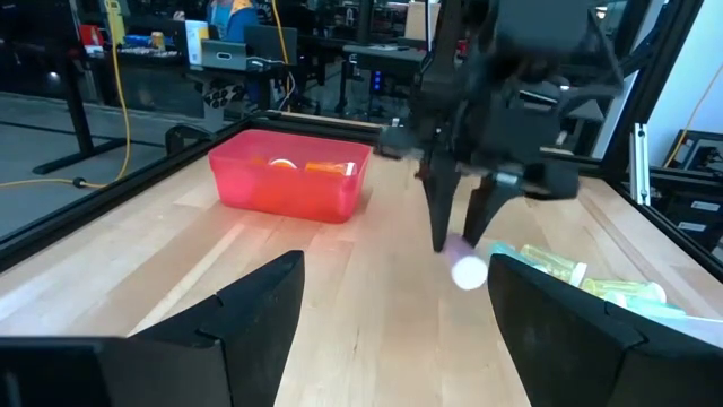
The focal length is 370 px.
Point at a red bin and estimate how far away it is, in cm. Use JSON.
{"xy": [287, 174], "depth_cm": 41.5}
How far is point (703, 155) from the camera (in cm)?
317.6
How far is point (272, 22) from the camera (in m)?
2.367
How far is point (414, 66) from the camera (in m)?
1.100
